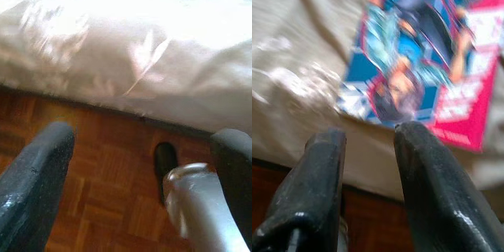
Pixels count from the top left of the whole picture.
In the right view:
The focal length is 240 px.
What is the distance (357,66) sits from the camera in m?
0.24

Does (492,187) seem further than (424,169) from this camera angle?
Yes

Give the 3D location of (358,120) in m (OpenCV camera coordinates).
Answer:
(-0.020, -0.005, 0.243)

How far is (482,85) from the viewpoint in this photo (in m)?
0.25

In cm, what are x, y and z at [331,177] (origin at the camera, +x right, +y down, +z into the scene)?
(-1.2, 1.4, 6.2)

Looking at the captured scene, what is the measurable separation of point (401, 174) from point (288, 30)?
214 millimetres

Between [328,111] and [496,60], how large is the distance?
182 millimetres

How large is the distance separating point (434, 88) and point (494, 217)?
0.651 ft

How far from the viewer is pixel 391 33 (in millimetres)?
245

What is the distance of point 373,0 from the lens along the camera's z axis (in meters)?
0.24

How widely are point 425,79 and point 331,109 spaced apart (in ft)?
0.33

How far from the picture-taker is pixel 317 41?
243 mm

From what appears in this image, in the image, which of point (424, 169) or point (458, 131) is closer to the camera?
point (424, 169)

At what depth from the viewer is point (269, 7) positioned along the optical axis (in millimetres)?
237

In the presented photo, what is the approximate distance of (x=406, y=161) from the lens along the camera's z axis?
8.6cm

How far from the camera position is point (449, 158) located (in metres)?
0.07

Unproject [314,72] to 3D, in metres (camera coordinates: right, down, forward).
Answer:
(-0.065, -0.054, 0.238)

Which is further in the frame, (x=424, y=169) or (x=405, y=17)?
(x=405, y=17)

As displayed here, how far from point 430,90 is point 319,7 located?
0.14 m

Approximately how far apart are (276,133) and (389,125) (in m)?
0.12

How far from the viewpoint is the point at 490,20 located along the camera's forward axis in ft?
0.85
